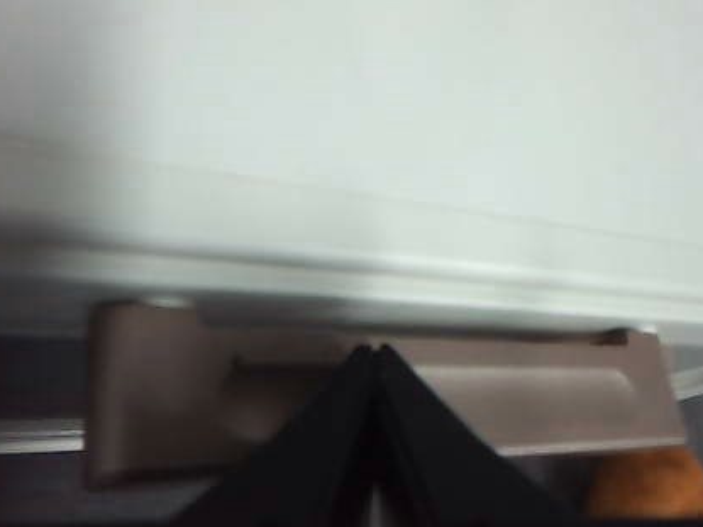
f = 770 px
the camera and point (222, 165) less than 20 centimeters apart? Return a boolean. true
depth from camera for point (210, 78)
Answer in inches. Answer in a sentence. The camera sees point (210, 78) at a depth of 4.9 inches.
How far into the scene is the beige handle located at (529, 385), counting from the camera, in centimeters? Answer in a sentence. The camera is separated from the beige handle located at (529, 385) by 15.1 centimeters.
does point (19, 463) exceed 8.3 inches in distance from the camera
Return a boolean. true
